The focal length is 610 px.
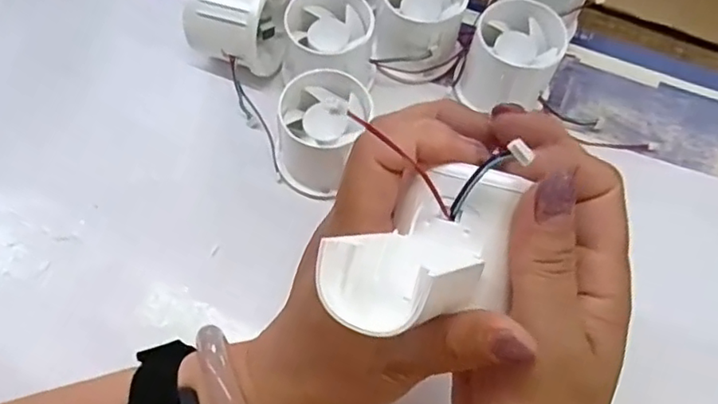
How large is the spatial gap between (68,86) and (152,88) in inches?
1.90

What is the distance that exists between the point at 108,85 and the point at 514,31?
0.242m

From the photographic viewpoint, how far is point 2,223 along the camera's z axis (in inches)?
13.56

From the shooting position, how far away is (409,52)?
372 mm

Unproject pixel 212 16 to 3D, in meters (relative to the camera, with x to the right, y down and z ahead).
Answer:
(-0.087, -0.108, 0.357)

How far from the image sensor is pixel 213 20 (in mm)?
360

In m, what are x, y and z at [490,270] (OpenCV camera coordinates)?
(0.045, 0.024, 0.210)

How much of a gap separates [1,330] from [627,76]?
1.335 ft

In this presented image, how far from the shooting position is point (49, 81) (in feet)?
1.156

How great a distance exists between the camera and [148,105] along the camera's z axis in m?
0.359

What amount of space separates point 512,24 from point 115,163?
24.9 centimetres

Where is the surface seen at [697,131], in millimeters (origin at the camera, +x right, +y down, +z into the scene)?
(207, -42, 388)

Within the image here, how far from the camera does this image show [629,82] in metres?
0.406

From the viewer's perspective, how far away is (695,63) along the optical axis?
16.23 inches

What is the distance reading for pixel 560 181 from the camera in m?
0.196

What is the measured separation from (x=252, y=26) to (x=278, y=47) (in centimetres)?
4.0

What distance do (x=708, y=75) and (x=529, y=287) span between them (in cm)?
28.8

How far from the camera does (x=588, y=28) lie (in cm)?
42.2
